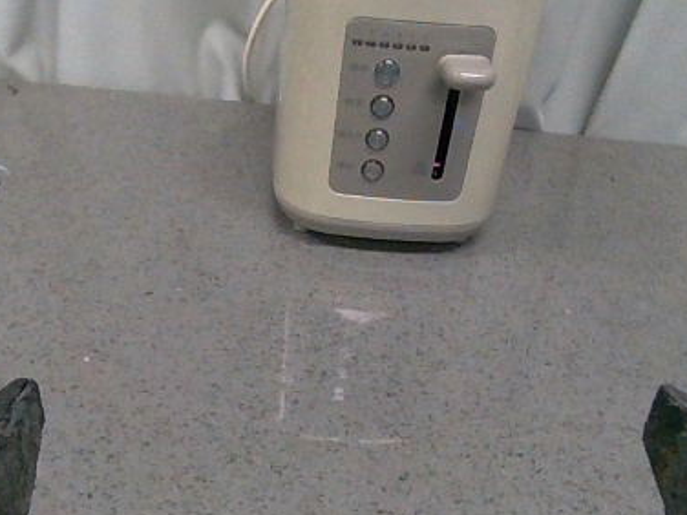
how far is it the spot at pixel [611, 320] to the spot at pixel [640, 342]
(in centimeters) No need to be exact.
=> 2 cm
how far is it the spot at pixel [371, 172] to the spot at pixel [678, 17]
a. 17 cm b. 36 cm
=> b
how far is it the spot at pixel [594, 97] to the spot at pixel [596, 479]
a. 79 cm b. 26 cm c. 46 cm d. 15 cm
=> c
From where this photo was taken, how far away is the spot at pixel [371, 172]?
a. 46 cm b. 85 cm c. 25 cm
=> a
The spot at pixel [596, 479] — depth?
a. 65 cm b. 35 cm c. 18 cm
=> b
